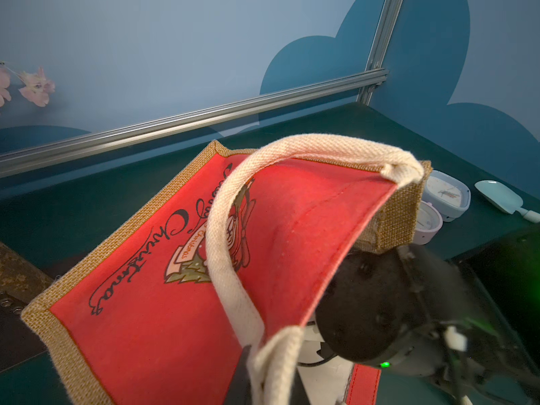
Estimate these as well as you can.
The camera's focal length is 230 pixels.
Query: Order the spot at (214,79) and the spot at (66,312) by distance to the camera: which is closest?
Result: the spot at (66,312)
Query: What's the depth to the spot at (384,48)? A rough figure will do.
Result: 69 cm
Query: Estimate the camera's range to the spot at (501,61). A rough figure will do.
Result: 51 cm
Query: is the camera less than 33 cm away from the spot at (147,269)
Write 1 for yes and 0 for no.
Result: 1
